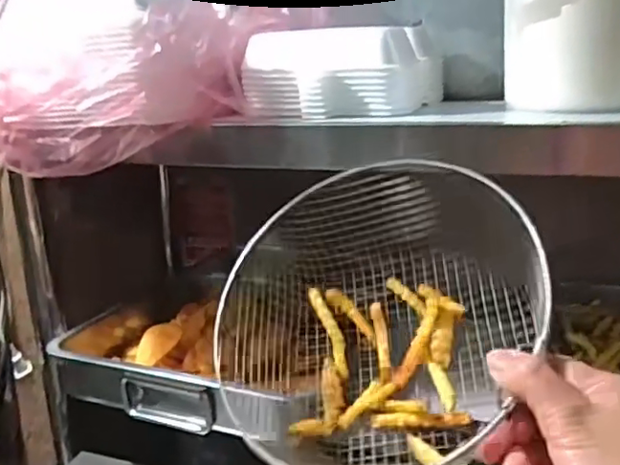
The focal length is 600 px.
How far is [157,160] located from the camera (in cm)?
67.2

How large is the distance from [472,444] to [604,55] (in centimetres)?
37.9

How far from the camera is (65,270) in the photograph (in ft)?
2.50

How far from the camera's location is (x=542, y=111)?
568mm

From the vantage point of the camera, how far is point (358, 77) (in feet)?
1.80

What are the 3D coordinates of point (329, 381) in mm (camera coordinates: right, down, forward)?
(14, 108, 436)

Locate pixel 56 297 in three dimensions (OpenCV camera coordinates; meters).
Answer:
(-0.307, 0.078, 0.743)

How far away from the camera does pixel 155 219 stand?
0.90 metres

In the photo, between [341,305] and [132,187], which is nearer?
[341,305]

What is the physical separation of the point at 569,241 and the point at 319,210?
0.41 metres

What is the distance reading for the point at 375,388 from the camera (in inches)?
16.56

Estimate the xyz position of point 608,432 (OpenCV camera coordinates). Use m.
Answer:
(0.134, 0.090, 0.262)

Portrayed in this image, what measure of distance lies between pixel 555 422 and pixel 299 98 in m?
0.38

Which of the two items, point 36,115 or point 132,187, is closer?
point 36,115

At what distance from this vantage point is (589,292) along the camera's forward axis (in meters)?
0.72

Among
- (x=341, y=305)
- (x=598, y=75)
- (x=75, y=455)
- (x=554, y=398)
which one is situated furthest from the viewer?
(x=75, y=455)

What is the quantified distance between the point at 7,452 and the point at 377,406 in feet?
1.62

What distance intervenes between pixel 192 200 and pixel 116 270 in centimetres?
15.1

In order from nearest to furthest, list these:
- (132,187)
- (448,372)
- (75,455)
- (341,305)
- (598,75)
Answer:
(448,372) → (341,305) → (598,75) → (75,455) → (132,187)

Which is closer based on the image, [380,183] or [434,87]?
[380,183]

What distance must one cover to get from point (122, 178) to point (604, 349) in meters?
0.63

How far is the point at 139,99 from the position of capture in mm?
544

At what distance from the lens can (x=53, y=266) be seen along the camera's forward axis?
29.07 inches
